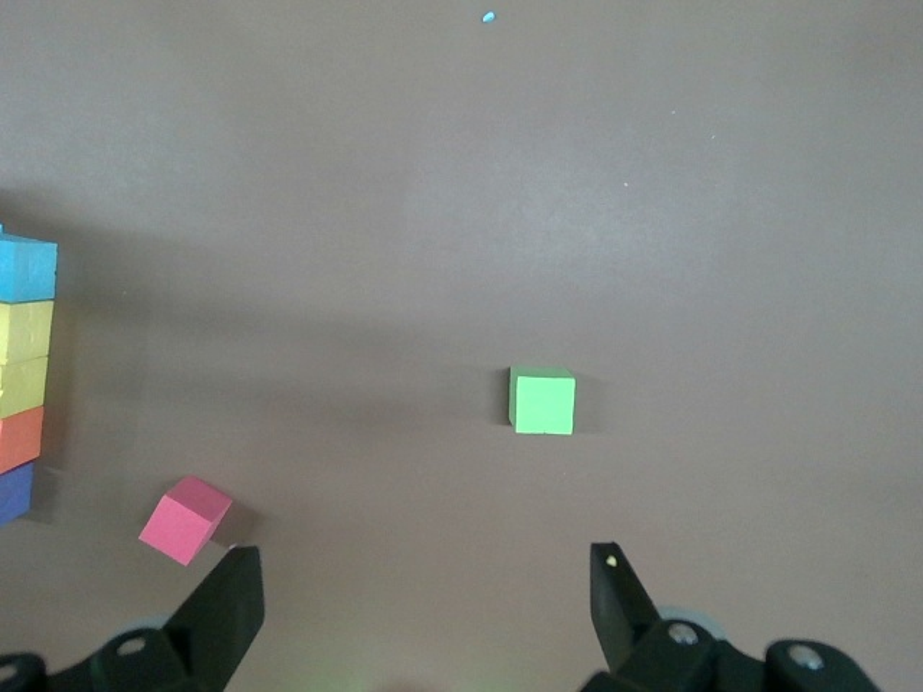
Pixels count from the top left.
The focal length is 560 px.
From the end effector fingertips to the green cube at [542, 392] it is 414 millimeters.
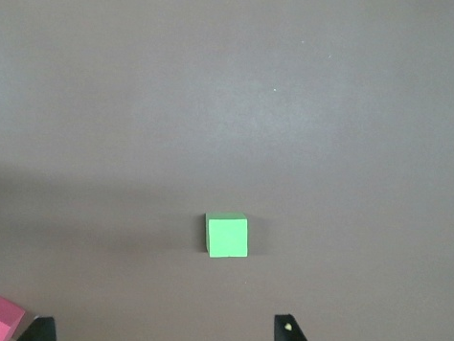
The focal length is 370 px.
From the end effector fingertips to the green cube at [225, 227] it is 408 millimeters.
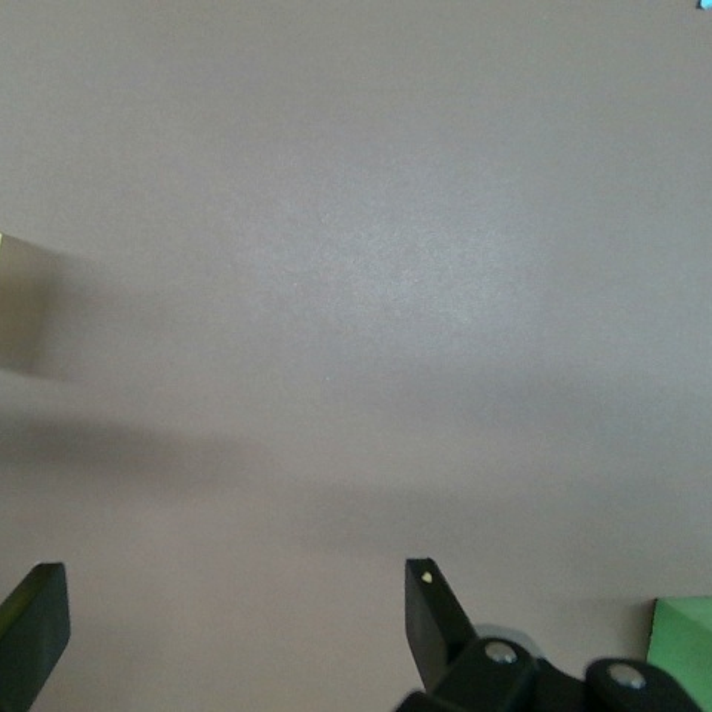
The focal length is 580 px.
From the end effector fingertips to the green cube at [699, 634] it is 344 millimeters.
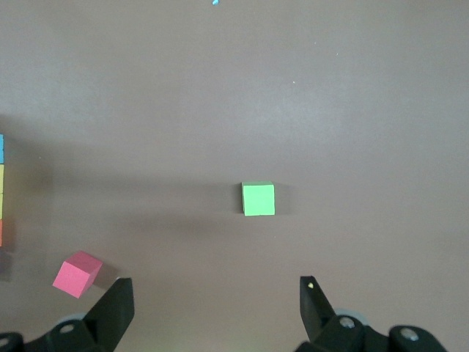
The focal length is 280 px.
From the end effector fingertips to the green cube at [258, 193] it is 387 millimeters.
